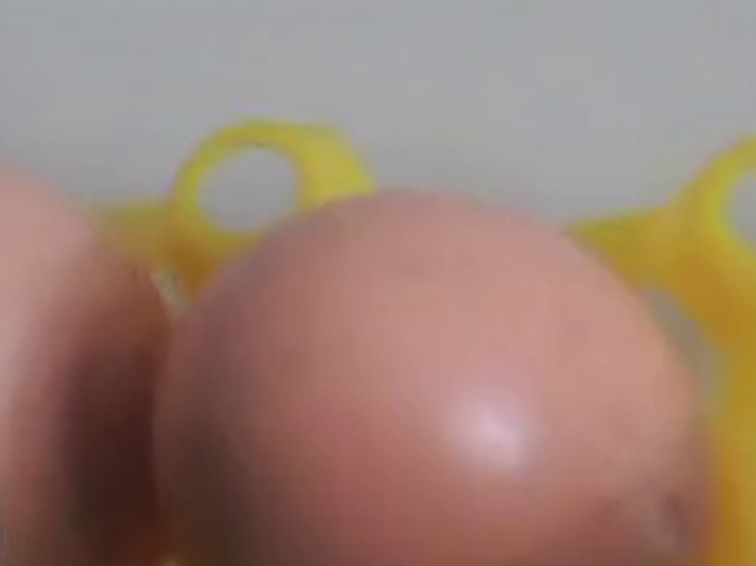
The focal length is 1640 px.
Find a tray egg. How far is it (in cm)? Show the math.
Pixel: (417, 434)
Opposite edges: (165, 381), (703, 535)
Apparent size = √((703 − 165)² + (535 − 381)²) = 560 px
True size ≈ 4.4 cm
Depth = focal length × true size / apparent size = 1640 × 4.4 / 560 = 12.9 cm
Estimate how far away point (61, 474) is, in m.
0.135
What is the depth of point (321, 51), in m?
0.212
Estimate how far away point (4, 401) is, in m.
0.133
